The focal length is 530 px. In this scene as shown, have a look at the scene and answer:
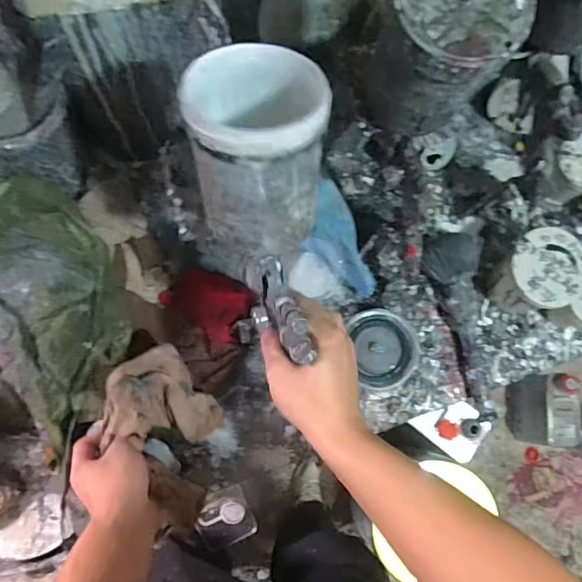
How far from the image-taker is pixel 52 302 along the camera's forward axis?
2.016 feet

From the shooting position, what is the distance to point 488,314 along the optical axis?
2.251ft

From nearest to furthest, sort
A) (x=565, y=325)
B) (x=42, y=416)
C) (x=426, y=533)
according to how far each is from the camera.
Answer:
(x=426, y=533) < (x=42, y=416) < (x=565, y=325)

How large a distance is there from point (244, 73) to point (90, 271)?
323 mm

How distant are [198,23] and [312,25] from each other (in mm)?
188

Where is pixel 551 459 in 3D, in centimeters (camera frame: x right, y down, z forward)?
(66.2, 42.9, 126.9)

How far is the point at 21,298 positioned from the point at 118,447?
0.237 metres

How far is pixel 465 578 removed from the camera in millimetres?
343

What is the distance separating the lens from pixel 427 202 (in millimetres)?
525

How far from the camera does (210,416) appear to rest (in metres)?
0.616

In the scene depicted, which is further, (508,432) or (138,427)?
(508,432)

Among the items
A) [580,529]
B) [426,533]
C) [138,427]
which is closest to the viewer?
[426,533]

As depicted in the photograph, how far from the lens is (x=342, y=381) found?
43.7cm

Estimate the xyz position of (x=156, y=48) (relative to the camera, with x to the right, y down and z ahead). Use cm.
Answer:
(-12.2, -21.8, 53.6)

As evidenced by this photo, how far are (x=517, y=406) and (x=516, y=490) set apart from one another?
212 millimetres

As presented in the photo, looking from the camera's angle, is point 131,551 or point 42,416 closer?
point 131,551

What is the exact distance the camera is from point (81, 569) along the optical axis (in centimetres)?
39.7

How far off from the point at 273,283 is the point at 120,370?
21.5 centimetres

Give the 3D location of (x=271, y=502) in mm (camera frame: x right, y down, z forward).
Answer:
(-48, 527, 1268)

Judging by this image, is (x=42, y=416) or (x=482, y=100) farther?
(x=482, y=100)

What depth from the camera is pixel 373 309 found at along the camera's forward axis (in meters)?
0.665

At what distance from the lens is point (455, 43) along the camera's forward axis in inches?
14.77

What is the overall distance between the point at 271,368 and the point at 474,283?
1.186 feet
